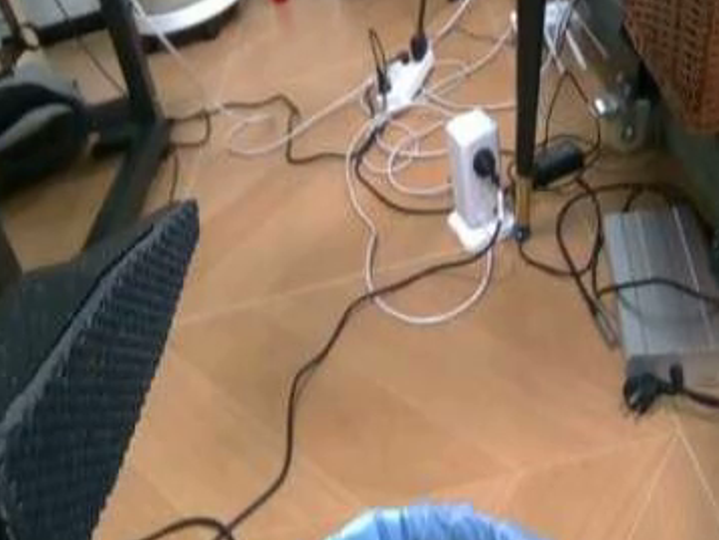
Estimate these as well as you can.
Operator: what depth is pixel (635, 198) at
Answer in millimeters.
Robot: The camera is 1099 millimeters from pixel (635, 198).
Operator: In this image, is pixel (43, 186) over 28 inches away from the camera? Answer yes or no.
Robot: Yes.
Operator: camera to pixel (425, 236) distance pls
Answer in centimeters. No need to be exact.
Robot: Maybe 118 centimeters.
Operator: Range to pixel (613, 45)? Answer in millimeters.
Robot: It's 1255 millimeters away.
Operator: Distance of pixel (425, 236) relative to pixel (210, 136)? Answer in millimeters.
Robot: Looks like 750 millimeters.
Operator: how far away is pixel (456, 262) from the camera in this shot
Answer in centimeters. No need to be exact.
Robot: Pixel (456, 262) sits about 111 centimeters away.
